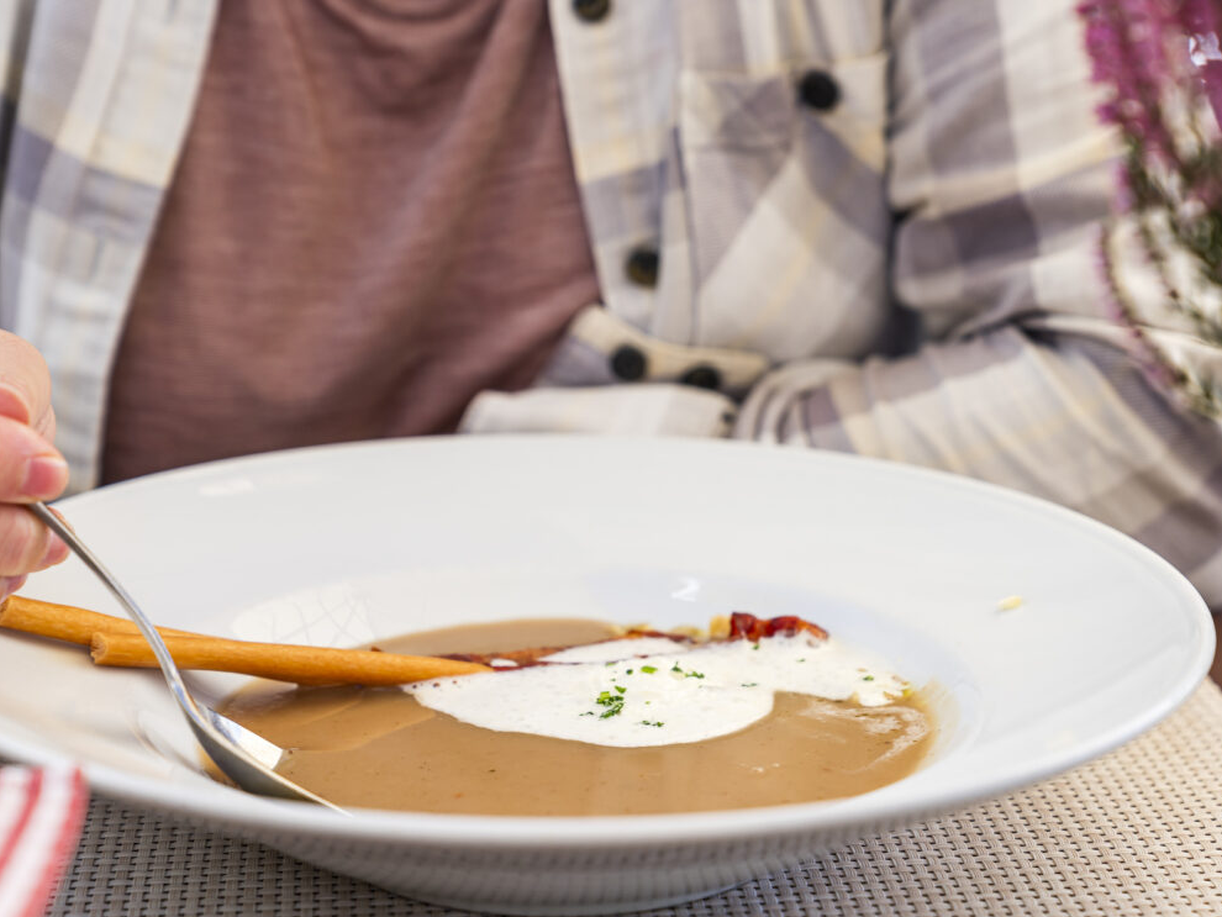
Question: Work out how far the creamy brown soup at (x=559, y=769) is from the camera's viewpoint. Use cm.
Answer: 39.3 cm.

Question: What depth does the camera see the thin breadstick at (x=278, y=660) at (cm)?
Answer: 43.7 cm.

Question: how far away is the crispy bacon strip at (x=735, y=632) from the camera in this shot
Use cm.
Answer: 47.0 cm.

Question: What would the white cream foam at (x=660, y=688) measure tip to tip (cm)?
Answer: 11.5 cm.

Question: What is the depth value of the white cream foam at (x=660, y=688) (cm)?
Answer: 43.0 cm.

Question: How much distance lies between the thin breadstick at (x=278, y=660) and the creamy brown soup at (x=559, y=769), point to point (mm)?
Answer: 83 mm.

